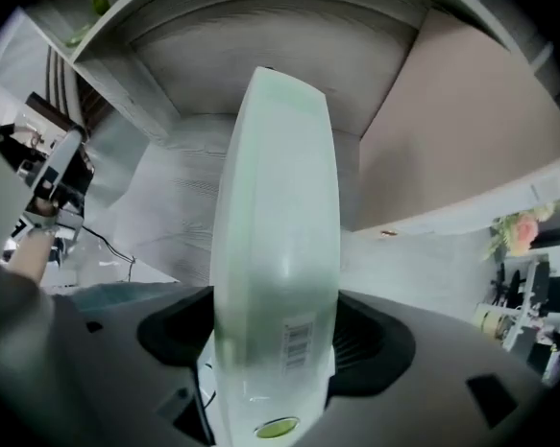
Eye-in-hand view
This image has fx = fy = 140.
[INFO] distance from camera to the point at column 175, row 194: 297 millimeters
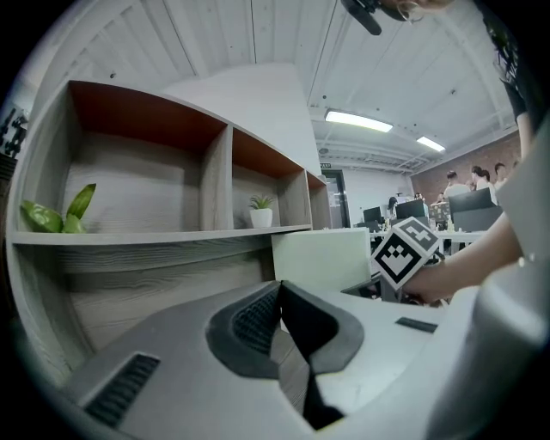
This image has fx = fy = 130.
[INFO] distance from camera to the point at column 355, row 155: 3063 millimeters
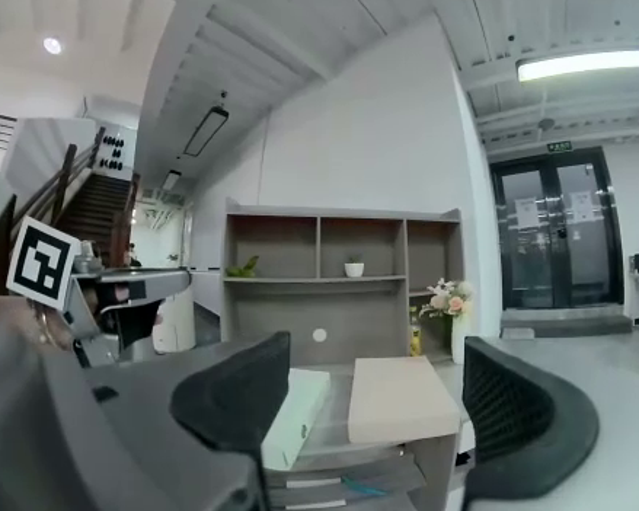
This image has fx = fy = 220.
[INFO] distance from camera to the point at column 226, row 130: 2832 millimeters
